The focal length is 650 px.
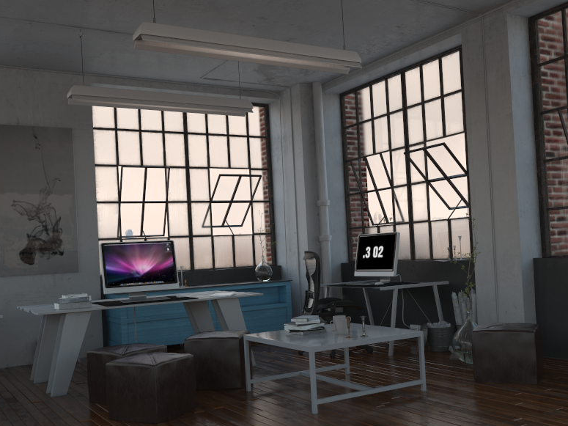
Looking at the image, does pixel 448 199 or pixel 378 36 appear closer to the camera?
pixel 378 36

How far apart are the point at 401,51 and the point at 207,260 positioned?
3584 millimetres

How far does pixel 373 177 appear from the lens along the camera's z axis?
8.17 m

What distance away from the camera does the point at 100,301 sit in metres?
6.27

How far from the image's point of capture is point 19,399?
522cm

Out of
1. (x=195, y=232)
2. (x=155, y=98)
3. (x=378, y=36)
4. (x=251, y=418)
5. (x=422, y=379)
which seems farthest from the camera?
(x=195, y=232)

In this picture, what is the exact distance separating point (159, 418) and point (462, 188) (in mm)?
4343

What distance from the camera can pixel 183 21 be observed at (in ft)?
20.0

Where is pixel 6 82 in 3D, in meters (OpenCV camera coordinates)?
(-3.03, -1.42, 7.18)

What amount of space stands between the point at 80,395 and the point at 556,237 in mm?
4414

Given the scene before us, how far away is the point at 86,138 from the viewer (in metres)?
7.57

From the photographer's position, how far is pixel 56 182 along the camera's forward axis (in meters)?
7.34

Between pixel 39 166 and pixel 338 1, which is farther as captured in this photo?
pixel 39 166

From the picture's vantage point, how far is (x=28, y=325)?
7069mm

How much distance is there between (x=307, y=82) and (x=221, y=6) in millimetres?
2836

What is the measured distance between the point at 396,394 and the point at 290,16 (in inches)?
139

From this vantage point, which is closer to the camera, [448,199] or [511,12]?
[511,12]

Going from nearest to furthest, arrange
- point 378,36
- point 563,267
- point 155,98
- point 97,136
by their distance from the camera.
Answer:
point 563,267
point 155,98
point 378,36
point 97,136

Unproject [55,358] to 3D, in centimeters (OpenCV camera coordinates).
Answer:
(-193, 123, 545)

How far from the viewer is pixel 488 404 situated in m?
4.25

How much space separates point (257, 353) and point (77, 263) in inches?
90.5

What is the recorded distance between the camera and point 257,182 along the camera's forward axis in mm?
8764

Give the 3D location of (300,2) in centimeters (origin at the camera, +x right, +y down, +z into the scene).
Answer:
(15, -185, 579)
